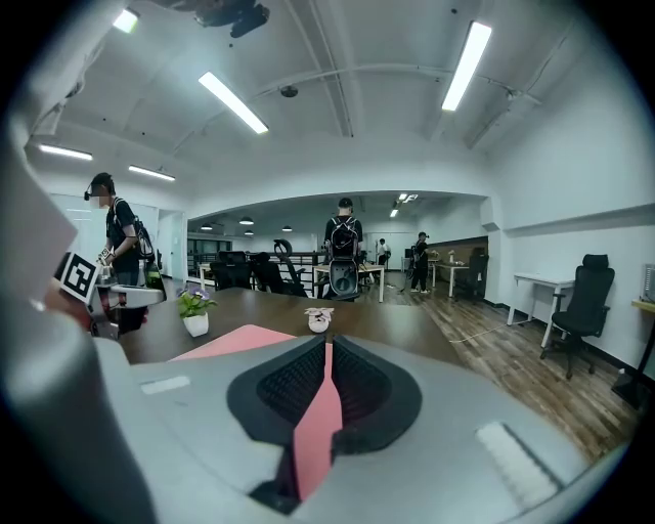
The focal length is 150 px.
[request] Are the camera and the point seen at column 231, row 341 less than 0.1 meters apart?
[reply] No.
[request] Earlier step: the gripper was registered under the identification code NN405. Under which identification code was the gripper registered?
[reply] The gripper was registered under the identification code NN405.
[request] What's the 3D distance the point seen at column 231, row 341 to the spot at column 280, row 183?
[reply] Around 3.35 meters, point to point.
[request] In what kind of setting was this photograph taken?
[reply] An indoor office or workshop space.
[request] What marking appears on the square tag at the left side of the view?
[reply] The tag bears a black-and-white, blocky square pattern resembling a fiducial marker.
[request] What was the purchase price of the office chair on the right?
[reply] The photo cannot show its price.
